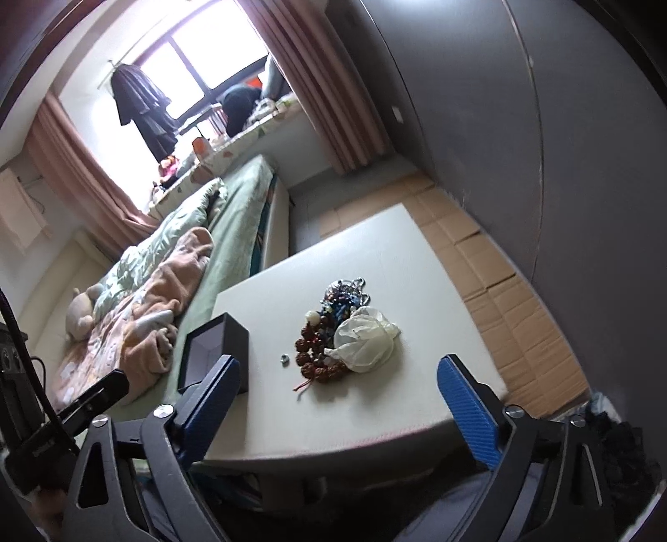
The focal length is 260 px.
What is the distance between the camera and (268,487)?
398mm

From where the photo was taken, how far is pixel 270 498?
1.261 feet

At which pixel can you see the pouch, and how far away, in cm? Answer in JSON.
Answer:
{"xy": [366, 340], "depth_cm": 27.4}

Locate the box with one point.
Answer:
(217, 355)

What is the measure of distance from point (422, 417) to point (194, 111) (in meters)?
3.069

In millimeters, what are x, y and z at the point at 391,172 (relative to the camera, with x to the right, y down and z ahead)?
(342, -721, 1488)

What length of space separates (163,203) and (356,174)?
5.168 feet

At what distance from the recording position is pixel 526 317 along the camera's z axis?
0.607m

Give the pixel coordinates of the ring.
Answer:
(284, 359)

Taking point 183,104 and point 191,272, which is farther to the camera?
point 183,104

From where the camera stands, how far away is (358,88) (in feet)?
4.194

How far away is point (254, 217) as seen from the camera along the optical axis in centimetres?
98.4

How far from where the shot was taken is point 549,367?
1.593 ft

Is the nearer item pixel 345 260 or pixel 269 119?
pixel 345 260

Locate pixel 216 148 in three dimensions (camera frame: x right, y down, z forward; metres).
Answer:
(-0.939, -1.075, 1.621)

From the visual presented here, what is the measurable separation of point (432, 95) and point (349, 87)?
0.839 m

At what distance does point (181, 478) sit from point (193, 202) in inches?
47.01

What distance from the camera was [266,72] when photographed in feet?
4.734

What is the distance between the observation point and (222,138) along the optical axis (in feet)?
6.093

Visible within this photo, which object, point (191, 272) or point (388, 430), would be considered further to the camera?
point (191, 272)
